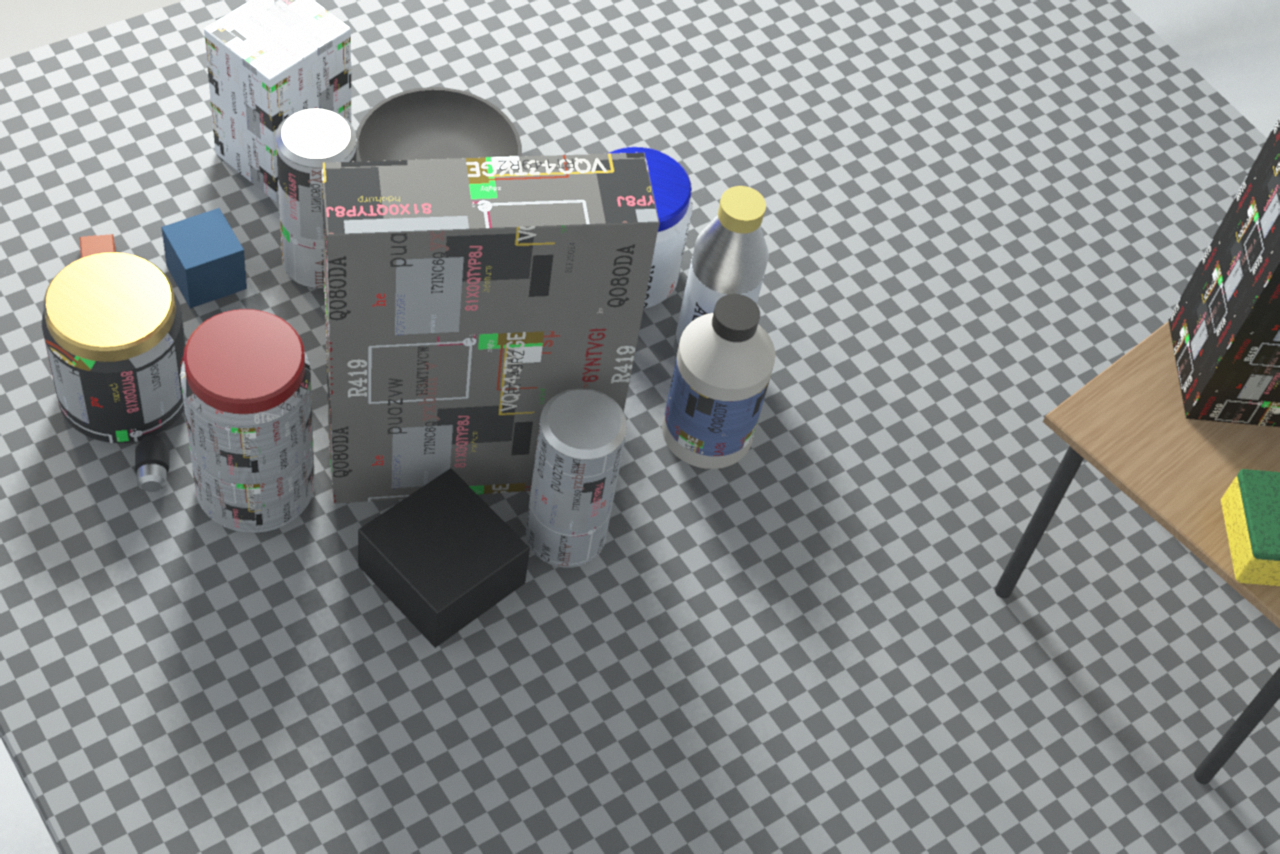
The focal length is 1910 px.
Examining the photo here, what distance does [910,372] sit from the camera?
1.38 meters

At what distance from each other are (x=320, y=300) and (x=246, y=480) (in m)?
0.21

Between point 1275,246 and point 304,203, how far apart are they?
62.8cm

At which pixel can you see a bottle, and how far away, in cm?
(719, 385), 123.8 cm

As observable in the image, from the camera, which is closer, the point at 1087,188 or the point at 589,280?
the point at 589,280

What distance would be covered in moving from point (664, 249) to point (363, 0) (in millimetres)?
388

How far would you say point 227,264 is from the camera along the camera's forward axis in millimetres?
1324

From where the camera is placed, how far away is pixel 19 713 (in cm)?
114.9

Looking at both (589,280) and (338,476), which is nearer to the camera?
(589,280)

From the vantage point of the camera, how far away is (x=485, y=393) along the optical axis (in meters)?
1.19

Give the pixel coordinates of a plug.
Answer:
[152,463]

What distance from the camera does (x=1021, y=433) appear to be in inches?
53.65

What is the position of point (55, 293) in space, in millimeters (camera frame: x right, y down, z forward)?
(-370, -84, 1205)

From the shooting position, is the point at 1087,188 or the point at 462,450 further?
the point at 1087,188

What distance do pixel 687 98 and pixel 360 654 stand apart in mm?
559

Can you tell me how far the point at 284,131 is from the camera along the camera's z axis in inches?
49.88

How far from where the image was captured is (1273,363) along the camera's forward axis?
42.93 inches

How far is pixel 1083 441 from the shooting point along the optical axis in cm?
111.8

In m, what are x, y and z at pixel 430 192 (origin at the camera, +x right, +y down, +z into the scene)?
(-0.118, -0.132, 1.069)
